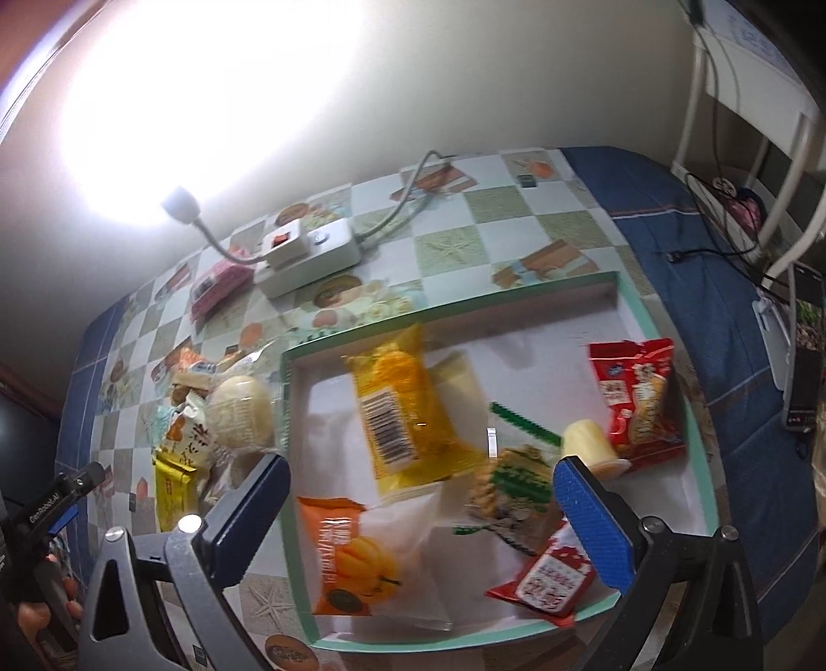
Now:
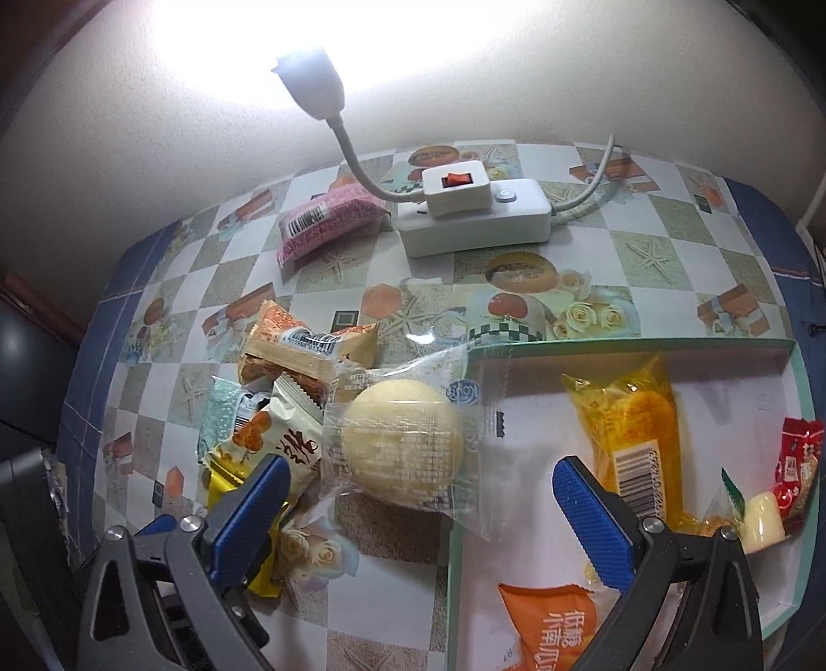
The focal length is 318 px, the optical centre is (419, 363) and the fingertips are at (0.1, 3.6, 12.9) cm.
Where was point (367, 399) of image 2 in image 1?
[218, 389]
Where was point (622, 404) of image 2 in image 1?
[370, 366]
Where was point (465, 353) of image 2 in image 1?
[279, 355]
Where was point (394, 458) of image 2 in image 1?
[229, 418]
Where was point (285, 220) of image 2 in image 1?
[193, 288]
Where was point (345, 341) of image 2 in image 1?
[222, 364]
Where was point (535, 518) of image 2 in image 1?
[343, 460]
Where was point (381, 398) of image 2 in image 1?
[223, 387]
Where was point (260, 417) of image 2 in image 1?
[179, 419]
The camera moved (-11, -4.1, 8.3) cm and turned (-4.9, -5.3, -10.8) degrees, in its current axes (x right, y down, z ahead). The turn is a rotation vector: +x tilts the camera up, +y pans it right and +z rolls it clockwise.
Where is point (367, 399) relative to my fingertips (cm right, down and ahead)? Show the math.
Match in image 1: (218, 389)
Lens distortion: too large to triangulate
Depth ≈ 13.6 cm
Right of the camera = (x - centre x) * depth / focal length = (367 - 419) * 13.6 / 318 = -2.2 cm
Down from the camera = (y - centre y) * depth / focal length = (399 - 363) * 13.6 / 318 = 1.5 cm
Offset = (right, down, depth) - fingertips = (-2.2, 1.5, 13.6) - (0.1, 3.6, 12.9) = (-2.3, -2.1, 0.7) cm
If I closed now, would that point be between the fingertips? no
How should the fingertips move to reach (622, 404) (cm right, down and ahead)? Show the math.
Match in image 1: (370, 366)
Lens distortion: too large to triangulate
Depth ≈ 13.0 cm
Right of the camera ≈ 9.8 cm
Down from the camera ≈ 2.0 cm
Offset = (right, down, depth) - fingertips = (9.8, 2.0, 13.0) - (0.1, 3.6, 12.9) = (9.7, -1.6, 0.1) cm
If I closed now, would that point be between the fingertips? no
